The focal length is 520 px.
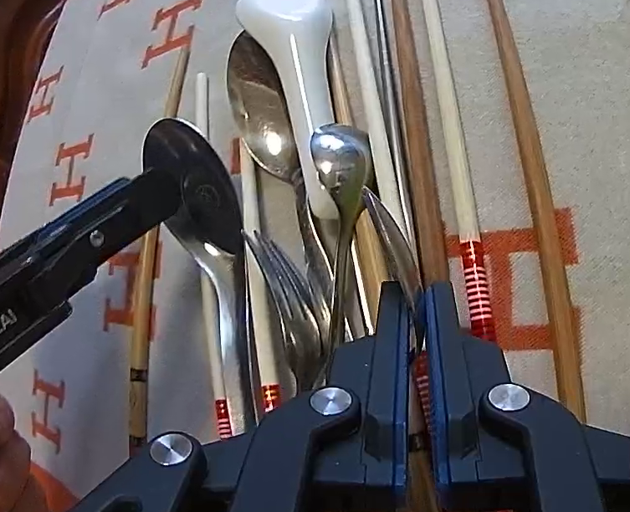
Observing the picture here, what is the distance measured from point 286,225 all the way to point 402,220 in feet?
0.174

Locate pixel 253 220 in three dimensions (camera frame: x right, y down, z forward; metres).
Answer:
(-0.024, -0.013, 0.197)

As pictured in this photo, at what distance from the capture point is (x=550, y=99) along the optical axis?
0.141 metres

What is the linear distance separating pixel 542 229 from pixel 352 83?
94 mm

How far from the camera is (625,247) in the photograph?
0.402 feet

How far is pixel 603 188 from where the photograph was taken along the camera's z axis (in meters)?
0.128

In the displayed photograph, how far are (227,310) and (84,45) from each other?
11.15 inches

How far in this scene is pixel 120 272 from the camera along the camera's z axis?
25.1 cm

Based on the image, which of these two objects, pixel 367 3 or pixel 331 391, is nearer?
pixel 331 391

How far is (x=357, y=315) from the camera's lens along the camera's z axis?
16.3 centimetres

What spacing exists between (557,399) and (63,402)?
0.853 feet

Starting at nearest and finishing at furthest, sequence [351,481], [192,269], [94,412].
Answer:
[351,481]
[192,269]
[94,412]

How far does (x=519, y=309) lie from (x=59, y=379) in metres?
0.257

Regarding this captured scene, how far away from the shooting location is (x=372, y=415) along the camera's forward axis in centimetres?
8.3

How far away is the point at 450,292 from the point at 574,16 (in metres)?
0.105

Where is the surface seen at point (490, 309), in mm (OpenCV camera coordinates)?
(49, 16, 139)

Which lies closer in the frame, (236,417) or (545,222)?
(545,222)

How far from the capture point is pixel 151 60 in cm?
27.8

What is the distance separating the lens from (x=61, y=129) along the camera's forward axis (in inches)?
13.11

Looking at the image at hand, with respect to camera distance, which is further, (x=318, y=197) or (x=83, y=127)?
(x=83, y=127)

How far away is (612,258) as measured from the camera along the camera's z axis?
124 mm

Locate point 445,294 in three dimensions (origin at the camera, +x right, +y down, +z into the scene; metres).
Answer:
(0.030, 0.009, 0.115)

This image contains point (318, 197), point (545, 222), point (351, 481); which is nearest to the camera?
point (351, 481)
